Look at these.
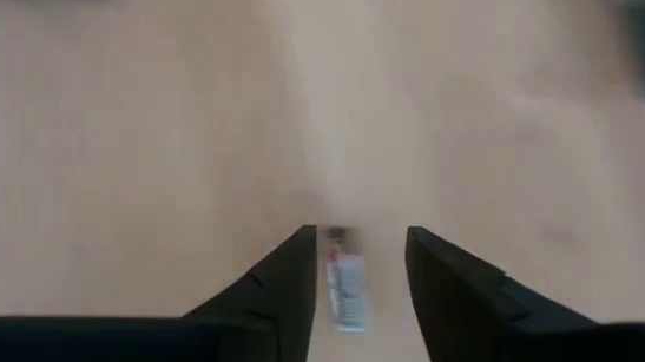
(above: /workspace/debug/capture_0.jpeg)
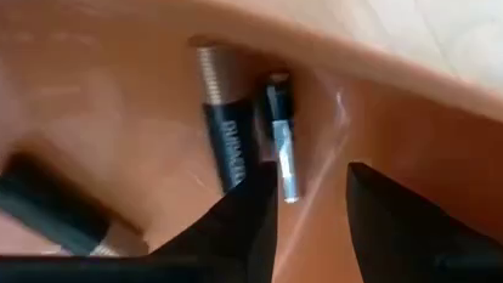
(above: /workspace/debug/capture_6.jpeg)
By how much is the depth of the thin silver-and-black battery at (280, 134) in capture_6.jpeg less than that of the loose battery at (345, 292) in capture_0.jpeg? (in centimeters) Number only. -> 2.7
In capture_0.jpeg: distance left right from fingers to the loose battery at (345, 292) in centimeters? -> 0.4 to the left
